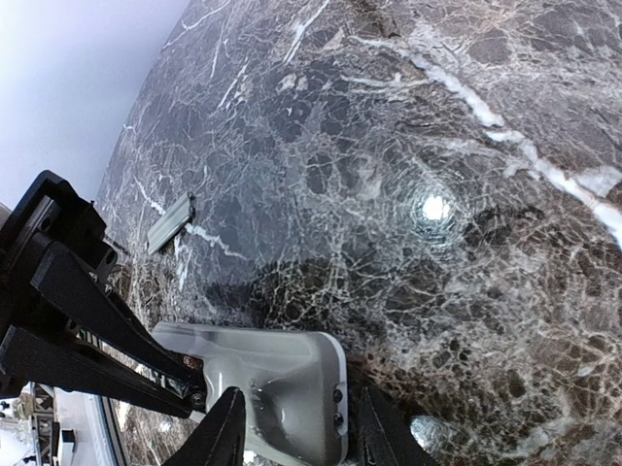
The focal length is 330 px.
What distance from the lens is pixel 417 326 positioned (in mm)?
92

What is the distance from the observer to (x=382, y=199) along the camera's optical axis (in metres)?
0.112

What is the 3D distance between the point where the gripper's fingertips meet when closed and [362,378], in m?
0.021

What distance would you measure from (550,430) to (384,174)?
0.096 m

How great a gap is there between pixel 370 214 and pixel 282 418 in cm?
7.5

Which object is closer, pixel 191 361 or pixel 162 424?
pixel 191 361

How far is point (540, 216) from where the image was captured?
0.073m

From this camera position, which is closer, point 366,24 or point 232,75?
point 366,24

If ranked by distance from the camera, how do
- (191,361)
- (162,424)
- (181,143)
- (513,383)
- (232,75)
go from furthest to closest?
(181,143)
(232,75)
(162,424)
(191,361)
(513,383)

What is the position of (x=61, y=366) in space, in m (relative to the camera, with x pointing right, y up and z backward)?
(-0.086, -0.048, -0.092)

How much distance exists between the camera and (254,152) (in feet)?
0.581

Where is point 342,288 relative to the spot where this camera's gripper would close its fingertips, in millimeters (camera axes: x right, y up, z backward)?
(14, 33, -21)

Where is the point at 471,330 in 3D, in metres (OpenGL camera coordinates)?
(0.046, -0.026, -0.080)

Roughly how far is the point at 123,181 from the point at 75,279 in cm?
35.7

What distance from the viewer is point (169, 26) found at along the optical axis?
50.7cm

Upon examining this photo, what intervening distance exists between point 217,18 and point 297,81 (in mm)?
237

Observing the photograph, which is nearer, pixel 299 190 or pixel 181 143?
pixel 299 190

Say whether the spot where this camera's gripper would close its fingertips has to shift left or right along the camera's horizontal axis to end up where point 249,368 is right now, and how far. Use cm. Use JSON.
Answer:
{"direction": "left", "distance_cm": 1.8}

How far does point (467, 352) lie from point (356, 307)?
0.041 m

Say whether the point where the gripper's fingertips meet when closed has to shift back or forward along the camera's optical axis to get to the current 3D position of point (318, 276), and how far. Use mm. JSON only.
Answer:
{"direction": "forward", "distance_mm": 31}

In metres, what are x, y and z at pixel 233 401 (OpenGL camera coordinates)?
(-0.019, -0.046, -0.082)

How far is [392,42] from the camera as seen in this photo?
4.89 inches

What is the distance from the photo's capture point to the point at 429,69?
108mm

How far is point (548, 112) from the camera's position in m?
0.075

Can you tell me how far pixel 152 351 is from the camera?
11.2 centimetres

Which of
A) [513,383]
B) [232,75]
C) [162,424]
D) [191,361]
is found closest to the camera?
[513,383]
